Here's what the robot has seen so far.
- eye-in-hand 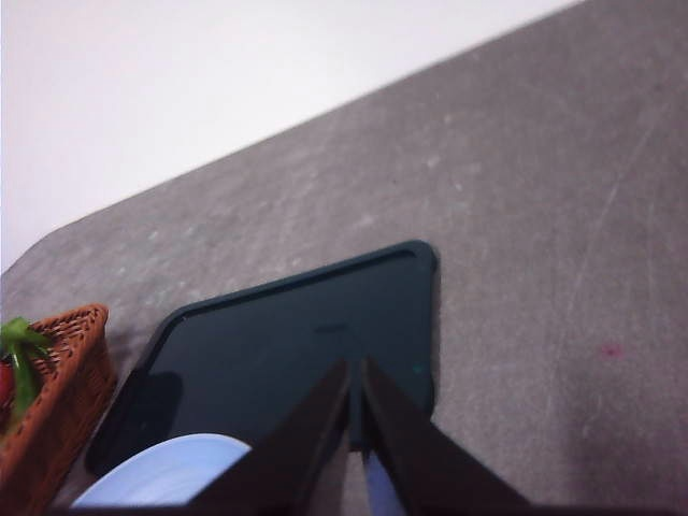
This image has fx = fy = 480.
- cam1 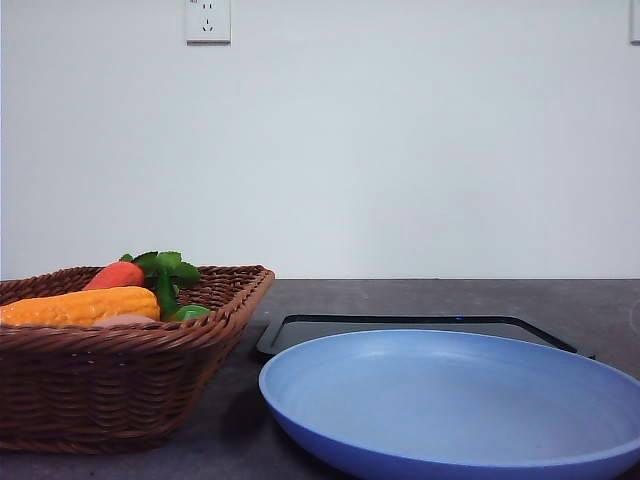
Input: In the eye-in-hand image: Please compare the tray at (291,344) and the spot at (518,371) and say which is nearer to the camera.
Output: The spot at (518,371).
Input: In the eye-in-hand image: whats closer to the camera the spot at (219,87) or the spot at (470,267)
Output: The spot at (470,267).
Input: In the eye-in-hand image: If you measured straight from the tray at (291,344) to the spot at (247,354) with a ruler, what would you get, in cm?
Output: 3.8 cm.
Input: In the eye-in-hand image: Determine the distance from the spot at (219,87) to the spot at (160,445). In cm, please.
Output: 58.5 cm.
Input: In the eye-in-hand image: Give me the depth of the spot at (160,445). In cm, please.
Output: 29.2 cm.
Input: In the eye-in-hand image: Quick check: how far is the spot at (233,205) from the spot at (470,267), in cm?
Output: 38.0 cm.
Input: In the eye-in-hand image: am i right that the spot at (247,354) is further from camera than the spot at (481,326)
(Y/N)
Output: Y.
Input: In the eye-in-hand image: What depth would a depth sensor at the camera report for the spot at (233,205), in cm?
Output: 62.1 cm.
